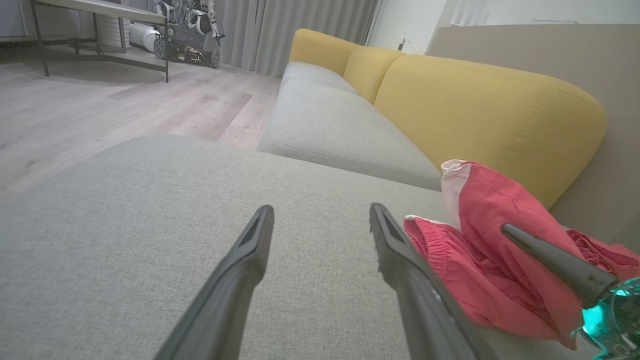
Compared with the garment at [480, 250], the yellow sofa backrest at [449, 99] is farther from the lens by 62.3 centimeters.
Between the spot at [206, 76] and the spot at [391, 188], the one that comes first in depth is the spot at [391, 188].
Seen from the camera, of the spot at [360, 48] and the spot at [249, 112] the further one is the spot at [360, 48].
Measured from the camera, the spot at [256, 338] is 18.4 centimeters away.
Measured from the camera, the spot at [402, 209] is 39.1 centimeters away.
